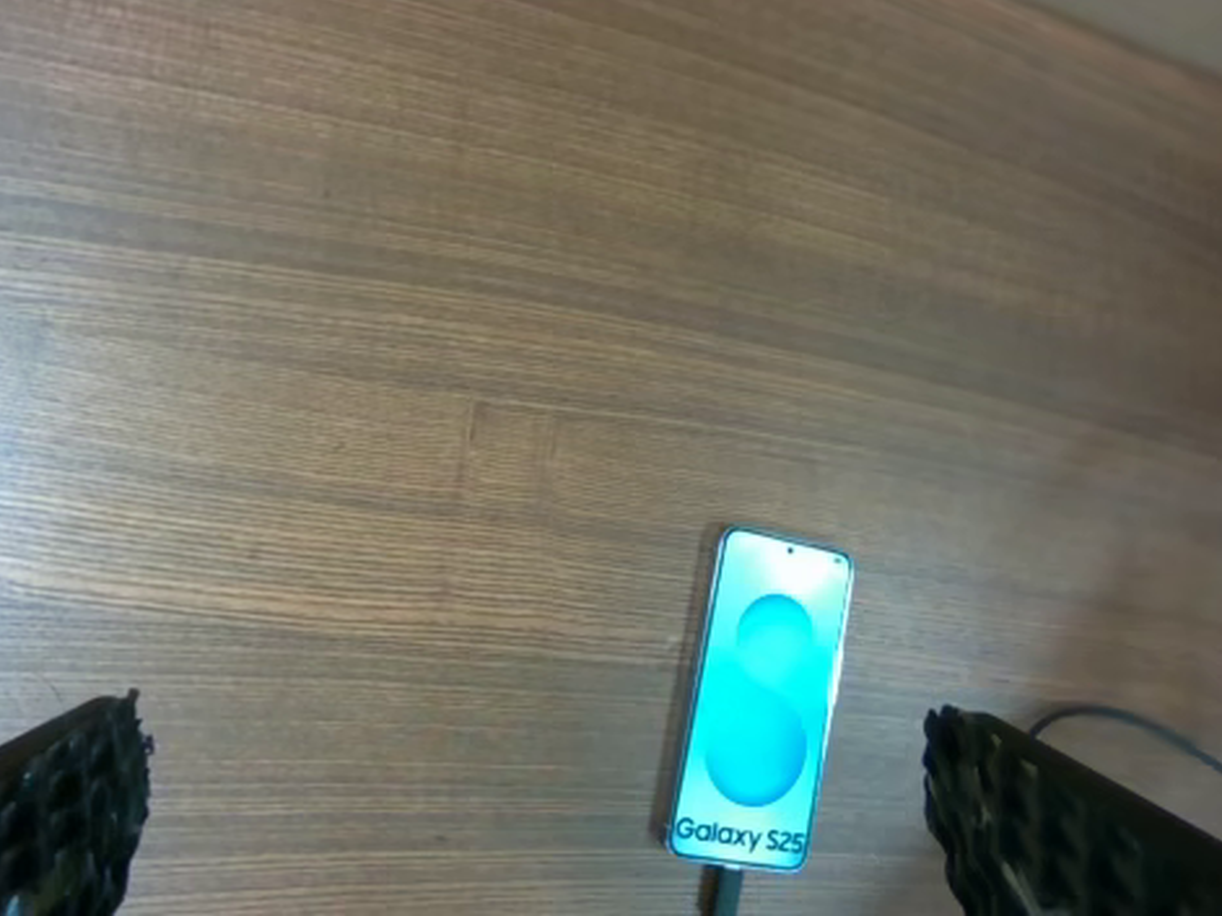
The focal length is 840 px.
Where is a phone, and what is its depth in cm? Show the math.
Location: (779, 590)
Opposite edges: (733, 864), (791, 539)
Apparent size = sqrt((791 - 733)^2 + (864 - 539)^2) = 330 px
Real size: about 14.7 cm
Distance from the camera = focal length * real size / apparent size = 840 * 14.7 / 330 = 37.4 cm
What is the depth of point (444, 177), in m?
0.37
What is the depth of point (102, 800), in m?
0.09
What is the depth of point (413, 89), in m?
0.37
